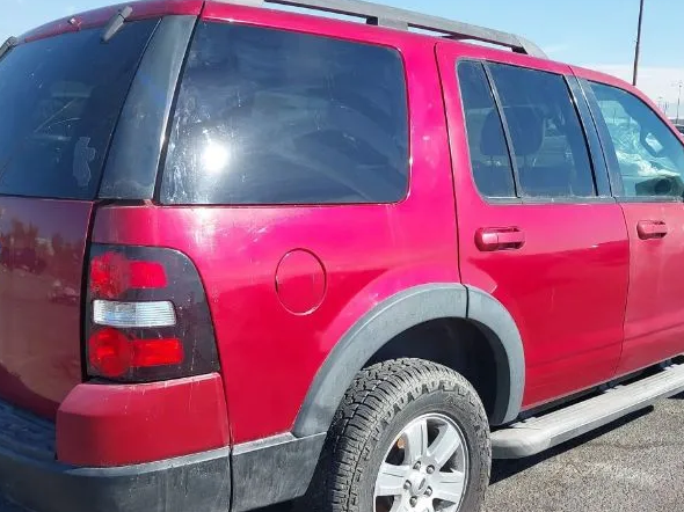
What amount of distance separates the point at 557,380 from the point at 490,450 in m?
0.57

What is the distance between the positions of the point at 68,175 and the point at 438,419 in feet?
4.83

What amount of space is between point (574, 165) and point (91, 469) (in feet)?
7.91

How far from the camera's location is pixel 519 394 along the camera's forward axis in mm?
3143

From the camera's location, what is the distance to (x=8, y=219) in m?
2.43

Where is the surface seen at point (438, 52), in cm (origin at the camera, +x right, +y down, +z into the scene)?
(37, -77, 303)

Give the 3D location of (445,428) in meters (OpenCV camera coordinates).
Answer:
(0.37, 0.62, 2.80)

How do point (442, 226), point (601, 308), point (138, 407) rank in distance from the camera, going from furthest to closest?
point (601, 308) → point (442, 226) → point (138, 407)

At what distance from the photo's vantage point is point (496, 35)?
11.8ft

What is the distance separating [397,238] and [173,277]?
0.84 m

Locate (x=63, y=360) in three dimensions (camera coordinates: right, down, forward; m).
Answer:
(-0.80, 0.30, 2.26)

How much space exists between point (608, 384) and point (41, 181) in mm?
2876

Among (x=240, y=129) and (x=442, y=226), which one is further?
(x=442, y=226)

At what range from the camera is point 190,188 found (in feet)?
7.30

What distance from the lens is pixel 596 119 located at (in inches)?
145

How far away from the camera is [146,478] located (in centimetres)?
214

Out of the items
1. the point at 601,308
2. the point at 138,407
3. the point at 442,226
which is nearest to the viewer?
the point at 138,407

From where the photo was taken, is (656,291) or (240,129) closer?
(240,129)

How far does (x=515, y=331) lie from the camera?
3049mm

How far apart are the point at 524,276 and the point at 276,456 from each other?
1.28 metres

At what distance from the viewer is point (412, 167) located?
2.78 meters

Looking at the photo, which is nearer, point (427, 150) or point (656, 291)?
point (427, 150)

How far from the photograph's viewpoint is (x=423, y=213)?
9.03 ft
